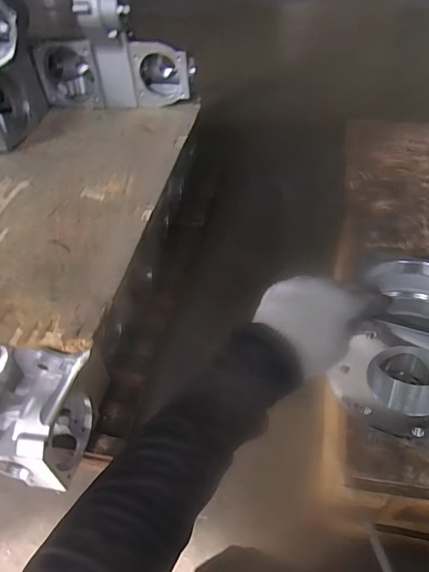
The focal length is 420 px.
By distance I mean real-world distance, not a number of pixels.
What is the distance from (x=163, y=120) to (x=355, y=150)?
1.899 feet

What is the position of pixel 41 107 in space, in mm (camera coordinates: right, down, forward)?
(-527, -543, 1363)

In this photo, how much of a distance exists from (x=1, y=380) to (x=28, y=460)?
223 millimetres

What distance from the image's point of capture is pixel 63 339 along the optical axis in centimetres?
71.6

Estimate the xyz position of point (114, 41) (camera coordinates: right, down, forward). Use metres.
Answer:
(-0.277, -0.676, 1.242)

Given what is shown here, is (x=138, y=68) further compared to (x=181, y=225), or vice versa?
(x=181, y=225)

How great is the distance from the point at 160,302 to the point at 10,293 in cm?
50.3

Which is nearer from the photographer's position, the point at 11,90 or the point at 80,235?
the point at 80,235

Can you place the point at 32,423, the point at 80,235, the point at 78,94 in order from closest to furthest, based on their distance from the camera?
the point at 32,423
the point at 80,235
the point at 78,94

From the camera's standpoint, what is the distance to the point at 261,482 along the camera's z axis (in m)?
0.961

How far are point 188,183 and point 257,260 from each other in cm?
38.7

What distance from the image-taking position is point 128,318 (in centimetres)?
113.2

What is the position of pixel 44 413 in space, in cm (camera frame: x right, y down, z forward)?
(-32.1, 24.2, 79.2)

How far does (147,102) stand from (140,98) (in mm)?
21

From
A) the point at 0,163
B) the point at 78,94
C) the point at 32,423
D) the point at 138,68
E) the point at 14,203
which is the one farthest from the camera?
the point at 78,94

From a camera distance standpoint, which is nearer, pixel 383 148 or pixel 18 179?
pixel 383 148

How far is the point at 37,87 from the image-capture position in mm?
1334

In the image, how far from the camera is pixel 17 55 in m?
1.217

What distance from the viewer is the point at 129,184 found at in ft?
3.450

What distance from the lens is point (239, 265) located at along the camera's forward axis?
5.232ft

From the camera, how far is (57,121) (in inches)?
53.14

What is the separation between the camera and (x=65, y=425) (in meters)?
0.933

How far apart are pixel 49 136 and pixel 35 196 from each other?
1.030 feet
